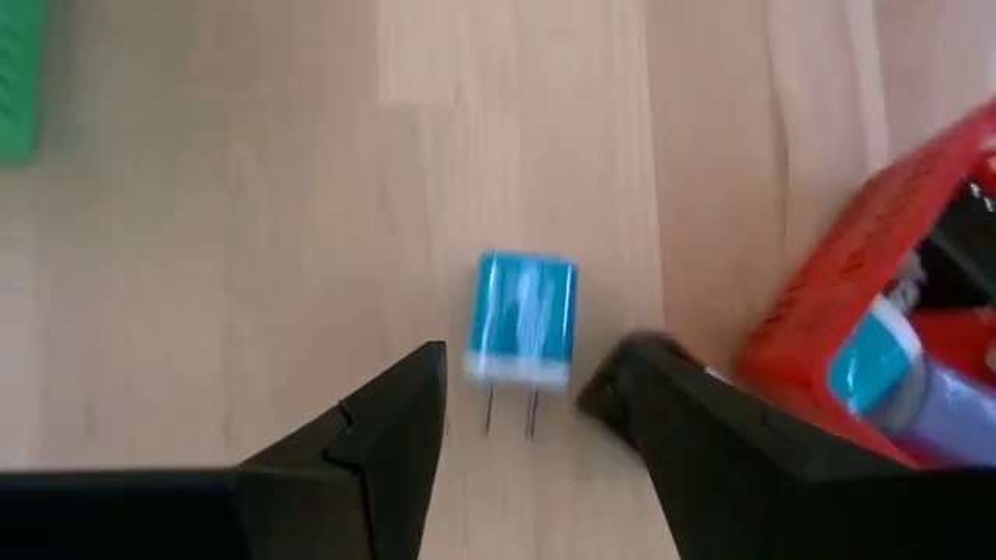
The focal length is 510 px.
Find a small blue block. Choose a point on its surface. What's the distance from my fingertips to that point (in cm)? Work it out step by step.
Where the fingertips would meet: pixel (545, 362), depth ≈ 10.9 cm
Small blue block: pixel (520, 344), depth ≈ 13.3 cm
Forward = object depth - fingertip depth = 13.3 - 10.9 = 2.4 cm
Right of the fingertips ≈ -0.4 cm
Down from the fingertips ≈ 0.0 cm
Distance = √(forward² + right² + down²) = √(2.4² + (-0.4)² + 0.0²) = 2.4 cm
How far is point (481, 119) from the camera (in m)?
0.167
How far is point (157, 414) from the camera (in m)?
0.144
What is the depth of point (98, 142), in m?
0.149
